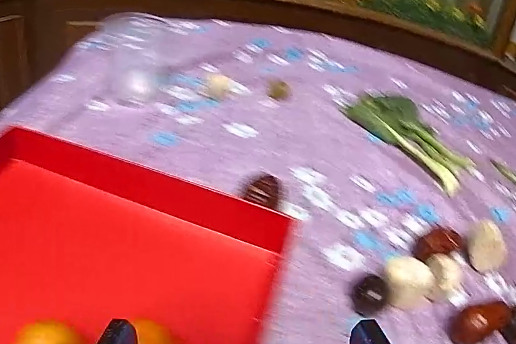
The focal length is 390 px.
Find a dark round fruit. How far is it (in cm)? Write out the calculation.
Pixel: (369, 295)
Opposite edges: (351, 305), (389, 284)
Size in pixels = √((389 - 351)² + (305 - 284)²) = 43 px
Actual size ≈ 2.7 cm
Distance from the camera = focal length × actual size / size in pixels = 390 × 2.7 / 43 = 24.5 cm
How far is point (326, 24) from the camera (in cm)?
117.5
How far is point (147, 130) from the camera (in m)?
0.352
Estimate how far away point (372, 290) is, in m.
0.227
